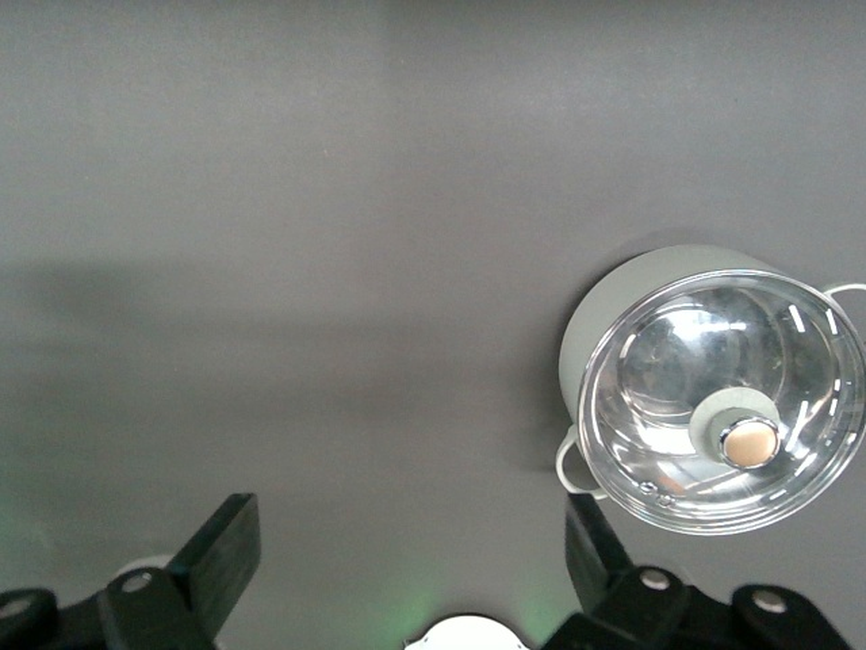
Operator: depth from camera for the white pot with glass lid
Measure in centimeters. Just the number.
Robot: 53.4
